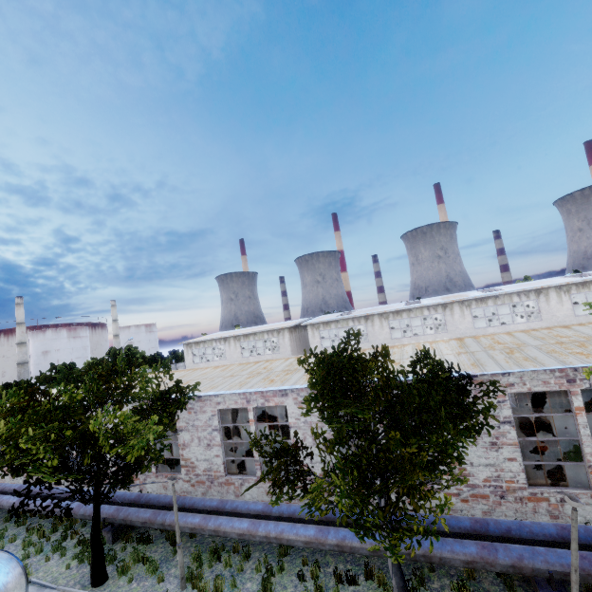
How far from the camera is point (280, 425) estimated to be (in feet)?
75.4

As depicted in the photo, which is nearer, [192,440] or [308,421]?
[308,421]

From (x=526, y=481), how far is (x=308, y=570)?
7.65m

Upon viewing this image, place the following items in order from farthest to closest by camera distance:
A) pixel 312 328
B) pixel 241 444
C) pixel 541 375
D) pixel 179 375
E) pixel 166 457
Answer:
1. pixel 312 328
2. pixel 179 375
3. pixel 241 444
4. pixel 166 457
5. pixel 541 375

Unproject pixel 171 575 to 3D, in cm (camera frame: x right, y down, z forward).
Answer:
(-418, 940, 1001)

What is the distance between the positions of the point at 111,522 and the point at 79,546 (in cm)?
179

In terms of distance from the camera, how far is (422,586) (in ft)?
26.9

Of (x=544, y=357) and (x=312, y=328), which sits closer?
(x=544, y=357)

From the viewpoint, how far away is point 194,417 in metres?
15.0

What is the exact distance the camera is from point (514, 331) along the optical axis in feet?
50.0

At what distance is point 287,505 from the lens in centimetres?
1083

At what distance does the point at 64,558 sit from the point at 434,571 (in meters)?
13.6

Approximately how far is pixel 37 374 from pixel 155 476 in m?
85.4

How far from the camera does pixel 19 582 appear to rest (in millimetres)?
8962

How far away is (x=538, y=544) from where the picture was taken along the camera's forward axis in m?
7.95

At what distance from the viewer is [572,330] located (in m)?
13.5

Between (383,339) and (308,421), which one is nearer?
(308,421)

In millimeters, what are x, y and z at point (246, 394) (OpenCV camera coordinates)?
(-2321, 4625, 14012)

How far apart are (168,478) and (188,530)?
2.72 m

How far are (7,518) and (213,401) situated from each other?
40.7ft

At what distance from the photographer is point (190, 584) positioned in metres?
9.49

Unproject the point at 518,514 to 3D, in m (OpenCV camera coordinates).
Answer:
(7.40, 7.33, 10.03)

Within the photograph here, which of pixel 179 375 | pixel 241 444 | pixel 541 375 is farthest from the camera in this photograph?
pixel 179 375
